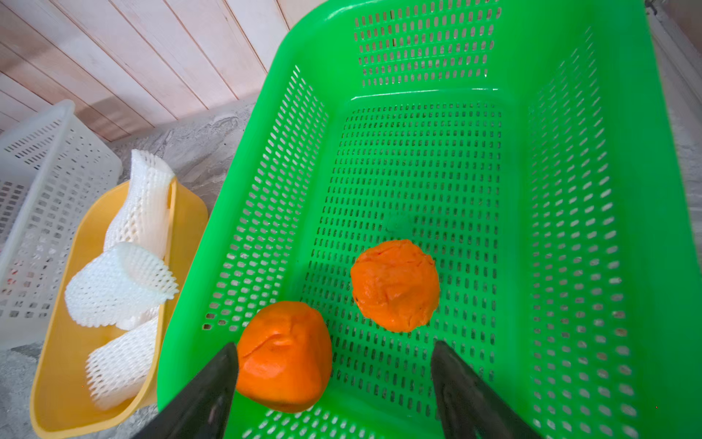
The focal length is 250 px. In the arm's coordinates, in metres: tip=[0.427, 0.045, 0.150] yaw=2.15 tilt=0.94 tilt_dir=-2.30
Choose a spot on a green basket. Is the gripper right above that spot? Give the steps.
Green basket: at (464, 127)
Going straight down, the gripper lands at: (390, 347)
Error right in the picture ≈ 0.092 m
Error up in the picture ≈ 0.190 m
Picture right, in the arm's axes = (cos(yaw), sin(yaw)) = (cos(2.15), sin(2.15)) = (-0.547, 0.837)
Picture up, in the arm's axes = (-sin(yaw), cos(yaw)) = (-0.837, -0.547)
Move = error right × picture right + error up × picture up = 0.092 × (-0.547, 0.837) + 0.190 × (-0.837, -0.547) = (-0.209, -0.027) m
Target = tip + move = (0.427, 0.045) + (-0.209, -0.027) = (0.218, 0.018) m
Distance to move = √((-0.209)² + (-0.027)²) = 0.211 m
Lined up (within 0.02 m)? 0.211 ≥ 0.02, so no
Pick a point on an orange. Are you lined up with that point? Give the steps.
Orange: at (393, 271)
Going straight down, the gripper lands at: (390, 347)
Error right in the picture ≈ 0.014 m
Error up in the picture ≈ 0.046 m
Picture right, in the arm's axes = (cos(yaw), sin(yaw)) = (cos(2.15), sin(2.15)) = (-0.547, 0.837)
Picture up, in the arm's axes = (-sin(yaw), cos(yaw)) = (-0.837, -0.547)
Move = error right × picture right + error up × picture up = 0.014 × (-0.547, 0.837) + 0.046 × (-0.837, -0.547) = (-0.046, -0.013) m
Target = tip + move = (0.427, 0.045) + (-0.046, -0.013) = (0.381, 0.032) m
Distance to move = √((-0.046)² + (-0.013)²) = 0.048 m
Lined up (within 0.02 m)? 0.048 ≥ 0.02, so no
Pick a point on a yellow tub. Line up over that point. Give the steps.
Yellow tub: at (64, 413)
Going straight down, the gripper lands at: (390, 347)
Error right in the picture ≈ -0.318 m
Error up in the picture ≈ -0.062 m
Picture right, in the arm's axes = (cos(yaw), sin(yaw)) = (cos(2.15), sin(2.15)) = (-0.547, 0.837)
Picture up, in the arm's axes = (-sin(yaw), cos(yaw)) = (-0.837, -0.547)
Move = error right × picture right + error up × picture up = -0.318 × (-0.547, 0.837) + (-0.062) × (-0.837, -0.547) = (0.226, -0.232) m
Target = tip + move = (0.427, 0.045) + (0.226, -0.232) = (0.653, -0.187) m
Distance to move = √(0.226² + (-0.232)²) = 0.324 m
Lined up already (within 0.02 m)? 0.324 ≥ 0.02, so no
